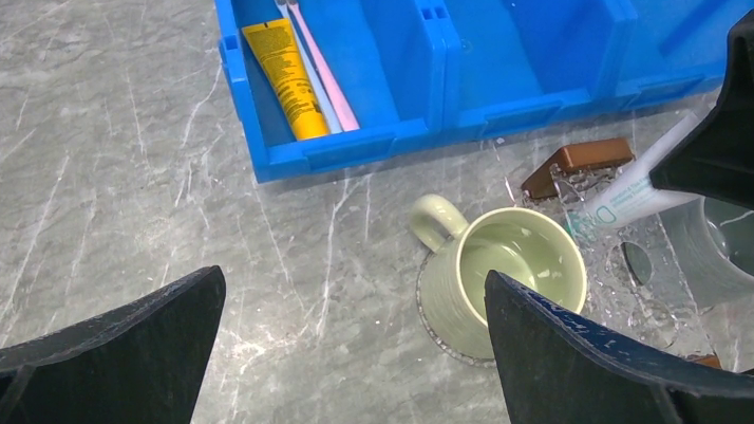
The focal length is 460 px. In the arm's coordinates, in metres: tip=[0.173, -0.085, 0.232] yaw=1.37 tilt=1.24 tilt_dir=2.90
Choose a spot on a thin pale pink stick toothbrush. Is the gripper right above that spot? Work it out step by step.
Thin pale pink stick toothbrush: pixel (343, 109)
Going straight down, the gripper lands at: (324, 345)
Offset right in the image ≈ 0.007 m
Offset up in the image ≈ 0.205 m
Image right, in the arm's axes = (cos(yaw), sin(yaw)) = (cos(1.37), sin(1.37)) = (0.199, 0.980)
Image up, in the arm's axes = (-sin(yaw), cos(yaw)) = (-0.980, 0.199)
Move = offset right * image right + offset up * image up = 0.007 * (0.199, 0.980) + 0.205 * (-0.980, 0.199) = (-0.200, 0.048) m
Goal = tip + move = (0.173, -0.085) + (-0.200, 0.048) = (-0.027, -0.037) m
Length of the move = sqrt((-0.200)^2 + 0.048^2) = 0.206 m
Lined up (within 0.02 m)? 0.206 >= 0.02, so no
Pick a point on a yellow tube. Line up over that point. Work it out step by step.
Yellow tube: pixel (271, 37)
Going straight down, the gripper lands at: (324, 345)
Offset right in the image ≈ -0.063 m
Offset up in the image ≈ 0.275 m
Image right, in the arm's axes = (cos(yaw), sin(yaw)) = (cos(1.37), sin(1.37)) = (0.199, 0.980)
Image up, in the arm's axes = (-sin(yaw), cos(yaw)) = (-0.980, 0.199)
Move = offset right * image right + offset up * image up = -0.063 * (0.199, 0.980) + 0.275 * (-0.980, 0.199) = (-0.282, -0.007) m
Goal = tip + move = (0.173, -0.085) + (-0.282, -0.007) = (-0.109, -0.092) m
Length of the move = sqrt((-0.282)^2 + (-0.007)^2) = 0.282 m
Already lined up (within 0.02 m)? 0.282 >= 0.02, so no
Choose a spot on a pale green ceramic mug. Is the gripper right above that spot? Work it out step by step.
Pale green ceramic mug: pixel (513, 241)
Going straight down, the gripper lands at: (324, 345)
Offset right in the image ≈ 0.148 m
Offset up in the image ≈ 0.081 m
Image right, in the arm's axes = (cos(yaw), sin(yaw)) = (cos(1.37), sin(1.37)) = (0.199, 0.980)
Image up, in the arm's axes = (-sin(yaw), cos(yaw)) = (-0.980, 0.199)
Move = offset right * image right + offset up * image up = 0.148 * (0.199, 0.980) + 0.081 * (-0.980, 0.199) = (-0.050, 0.161) m
Goal = tip + move = (0.173, -0.085) + (-0.050, 0.161) = (0.123, 0.076) m
Length of the move = sqrt((-0.050)^2 + 0.161^2) = 0.169 m
Lined up (within 0.02 m)? 0.169 >= 0.02, so no
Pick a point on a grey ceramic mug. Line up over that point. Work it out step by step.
Grey ceramic mug: pixel (743, 252)
Going straight down, the gripper lands at: (324, 345)
Offset right in the image ≈ 0.359 m
Offset up in the image ≈ 0.083 m
Image right, in the arm's axes = (cos(yaw), sin(yaw)) = (cos(1.37), sin(1.37)) = (0.199, 0.980)
Image up, in the arm's axes = (-sin(yaw), cos(yaw)) = (-0.980, 0.199)
Move = offset right * image right + offset up * image up = 0.359 * (0.199, 0.980) + 0.083 * (-0.980, 0.199) = (-0.010, 0.368) m
Goal = tip + move = (0.173, -0.085) + (-0.010, 0.368) = (0.163, 0.283) m
Length of the move = sqrt((-0.010)^2 + 0.368^2) = 0.368 m
Already lined up (within 0.02 m)? 0.368 >= 0.02, so no
